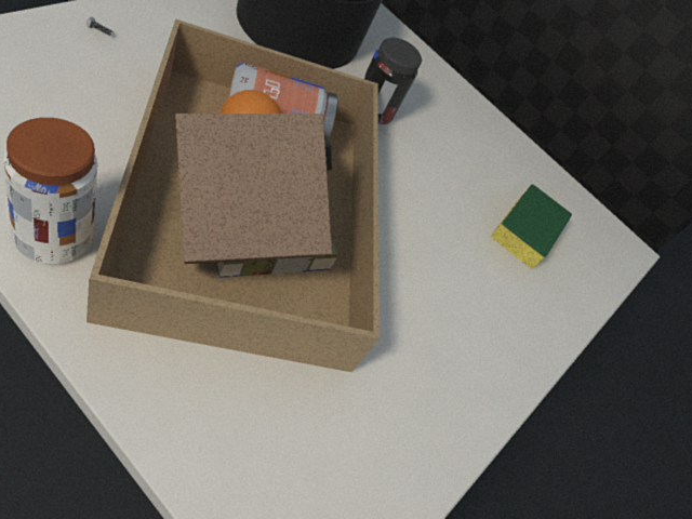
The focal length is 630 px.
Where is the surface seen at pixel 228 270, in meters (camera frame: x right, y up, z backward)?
(-0.120, -0.012, -0.647)

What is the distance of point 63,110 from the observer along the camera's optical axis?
71.3cm

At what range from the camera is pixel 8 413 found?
3.635 ft

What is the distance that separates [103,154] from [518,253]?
1.714 ft

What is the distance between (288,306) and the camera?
0.663 metres

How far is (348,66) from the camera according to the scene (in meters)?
0.948

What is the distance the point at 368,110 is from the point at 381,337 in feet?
0.997

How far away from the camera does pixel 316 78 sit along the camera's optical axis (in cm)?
80.9

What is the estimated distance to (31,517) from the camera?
1032 mm

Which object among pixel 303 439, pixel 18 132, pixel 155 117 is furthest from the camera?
pixel 155 117

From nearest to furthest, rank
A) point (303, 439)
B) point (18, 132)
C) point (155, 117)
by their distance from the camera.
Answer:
point (18, 132)
point (303, 439)
point (155, 117)

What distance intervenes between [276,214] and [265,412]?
18.6 cm

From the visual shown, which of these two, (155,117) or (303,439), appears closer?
(303,439)

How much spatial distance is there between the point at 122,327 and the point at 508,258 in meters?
0.490

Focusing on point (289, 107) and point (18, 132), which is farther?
point (289, 107)

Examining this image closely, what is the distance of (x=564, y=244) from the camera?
0.885m

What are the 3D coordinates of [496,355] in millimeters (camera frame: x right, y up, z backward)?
(175, -111, -727)

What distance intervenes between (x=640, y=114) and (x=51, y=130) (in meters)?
0.931

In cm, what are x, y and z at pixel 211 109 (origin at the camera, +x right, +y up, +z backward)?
(-16.8, 18.7, -79.1)

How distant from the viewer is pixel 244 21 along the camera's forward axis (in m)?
0.899

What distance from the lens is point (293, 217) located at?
1.967 feet

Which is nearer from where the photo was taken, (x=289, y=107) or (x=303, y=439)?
(x=303, y=439)

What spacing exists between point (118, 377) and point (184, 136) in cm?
22.5
